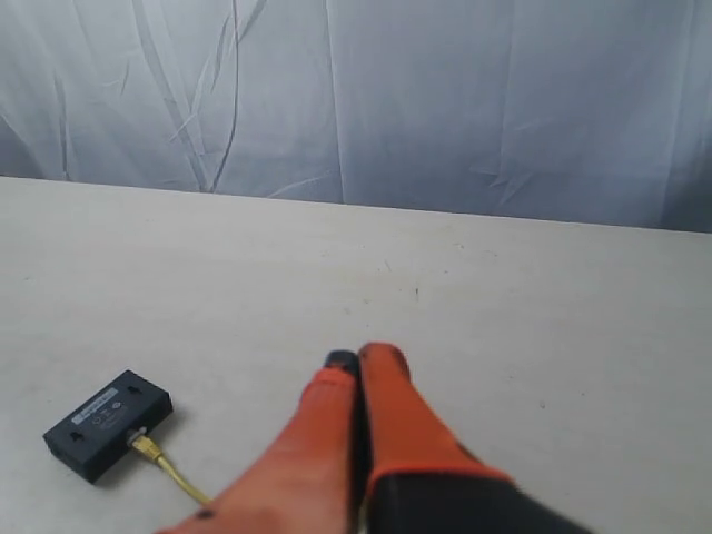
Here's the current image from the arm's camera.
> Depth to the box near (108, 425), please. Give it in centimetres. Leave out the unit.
43.8
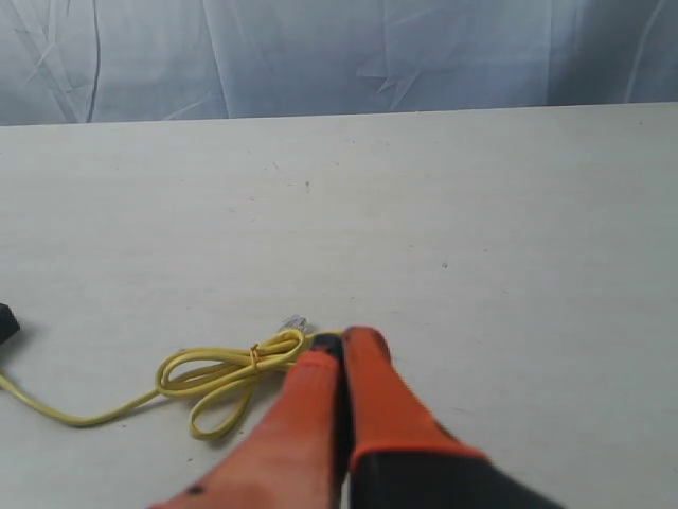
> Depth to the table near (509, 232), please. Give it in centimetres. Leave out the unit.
44.0
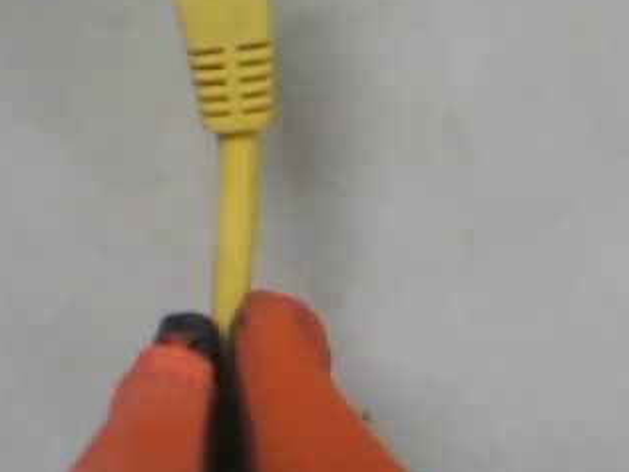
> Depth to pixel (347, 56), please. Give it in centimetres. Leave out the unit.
15.3
